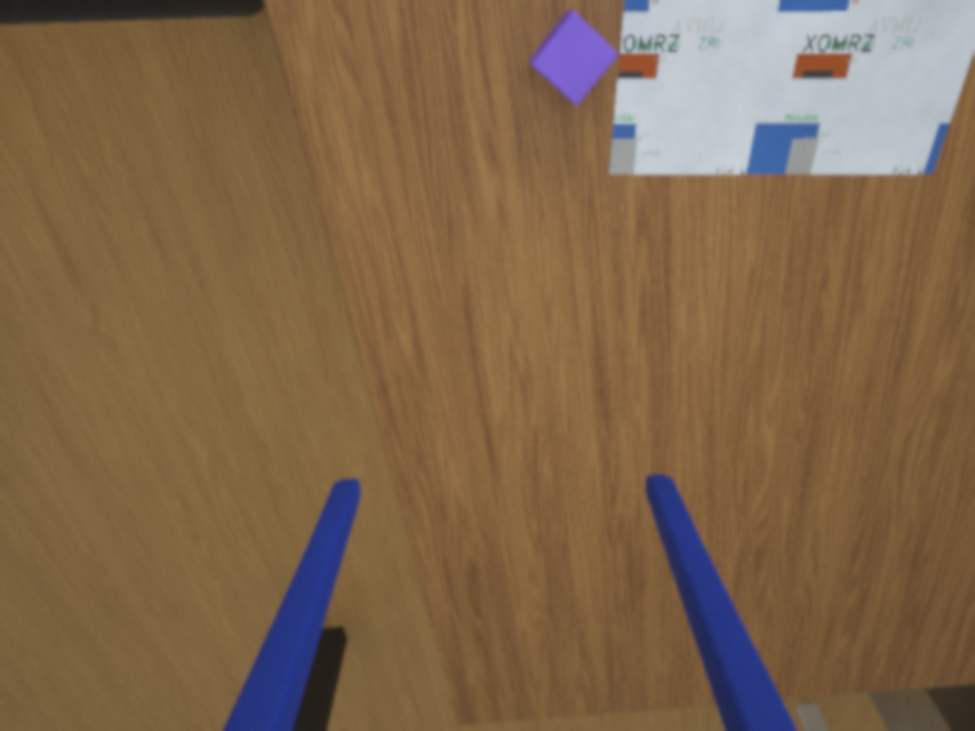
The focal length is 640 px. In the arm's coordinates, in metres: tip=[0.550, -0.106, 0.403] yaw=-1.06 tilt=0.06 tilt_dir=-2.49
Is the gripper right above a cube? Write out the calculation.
Cube: pixel (574, 56)
Where the gripper would land: (492, 144)
Gap right in the picture ~ 0.046 m
Gap up in the picture ~ 0.051 m
Picture right, in the arm's axes = (cos(yaw), sin(yaw)) = (cos(-1.06), sin(-1.06)) = (0.489, -0.872)
Picture up, in the arm's axes = (-sin(yaw), cos(yaw)) = (0.872, 0.489)
Move = gap right * picture right + gap up * picture up = 0.046 * (0.489, -0.872) + 0.051 * (0.872, 0.489) = (0.067, -0.015) m
New position = tip + move = (0.550, -0.106) + (0.067, -0.015) = (0.617, -0.121) m
Length of the move = sqrt(0.067**2 + (-0.015)**2) = 0.069 m
Lined up (within 0.02 m)? 0.069 >= 0.02, so no
